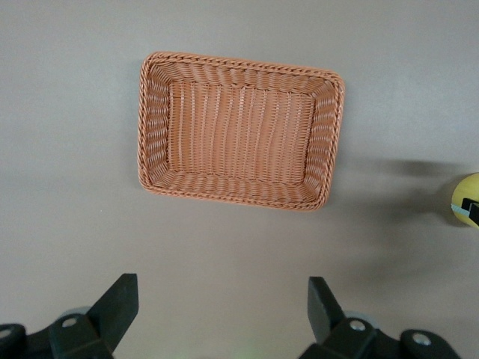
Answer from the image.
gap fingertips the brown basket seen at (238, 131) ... 424 millimetres
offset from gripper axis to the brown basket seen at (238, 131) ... right 3 millimetres and up 126 millimetres
